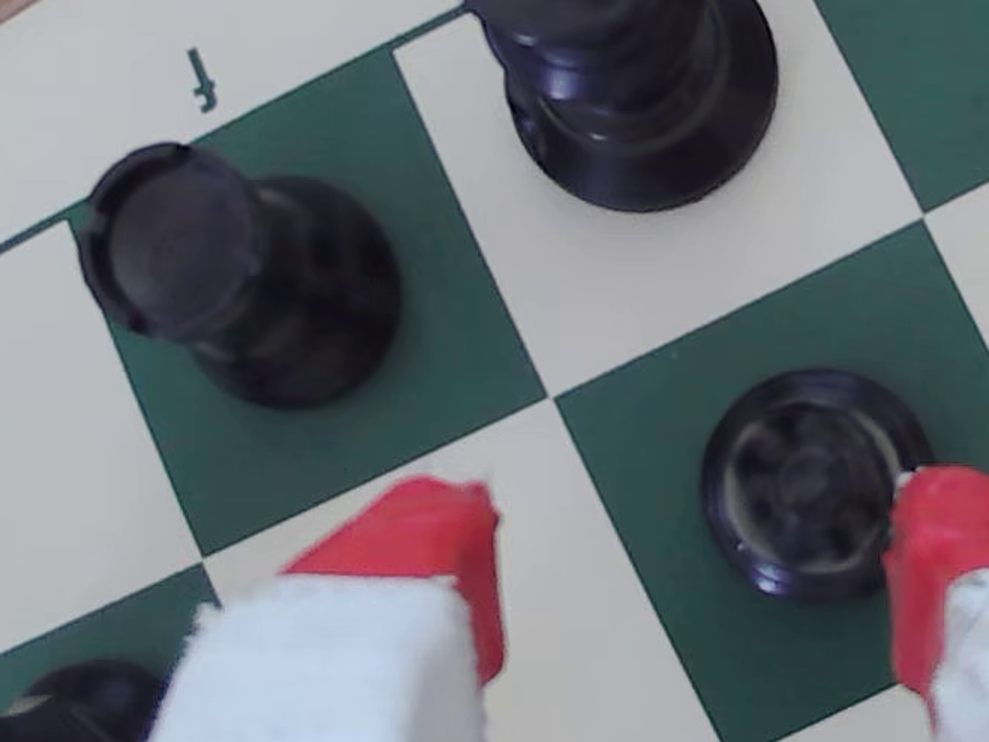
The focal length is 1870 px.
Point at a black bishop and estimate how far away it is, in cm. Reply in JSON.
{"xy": [812, 484], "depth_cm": 14.7}
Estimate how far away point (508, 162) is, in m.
0.171
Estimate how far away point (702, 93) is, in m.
0.157
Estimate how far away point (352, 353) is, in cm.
16.4
